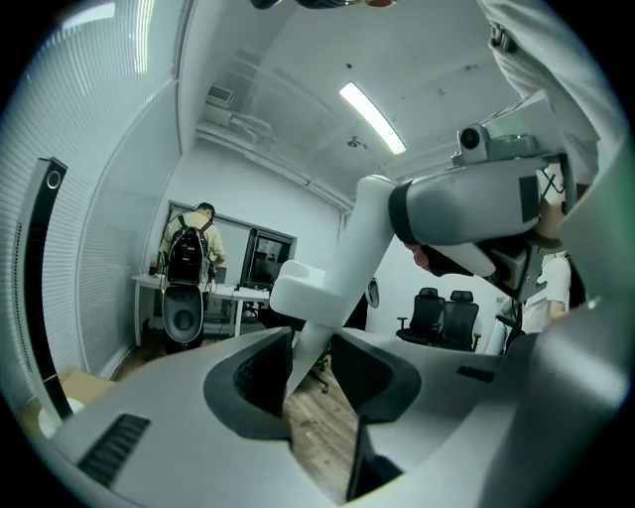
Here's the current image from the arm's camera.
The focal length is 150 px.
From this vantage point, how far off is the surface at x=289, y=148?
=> 2.62 m
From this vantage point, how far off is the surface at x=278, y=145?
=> 2.53 m
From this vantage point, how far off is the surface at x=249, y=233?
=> 2.46 m
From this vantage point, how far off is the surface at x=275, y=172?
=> 2.61 m
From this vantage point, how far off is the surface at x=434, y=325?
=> 1.53 m
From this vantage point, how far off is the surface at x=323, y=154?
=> 2.70 m
